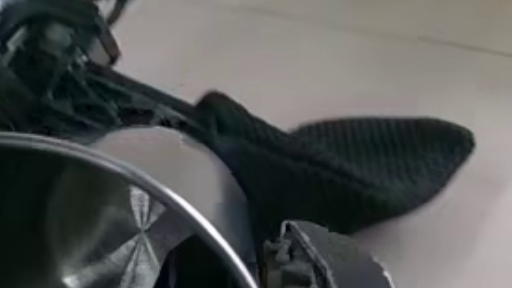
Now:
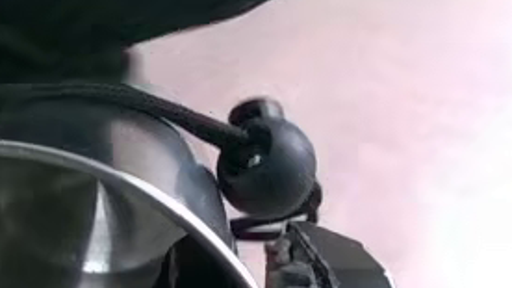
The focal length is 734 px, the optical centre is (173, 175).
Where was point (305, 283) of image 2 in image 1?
on the gripper
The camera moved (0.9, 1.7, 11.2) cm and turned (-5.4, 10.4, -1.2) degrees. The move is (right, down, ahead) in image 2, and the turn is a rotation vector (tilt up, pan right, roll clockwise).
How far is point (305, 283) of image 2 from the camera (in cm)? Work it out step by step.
In image 1: it moves with the camera, so can't triangulate
Estimated depth ≈ 7.5 cm
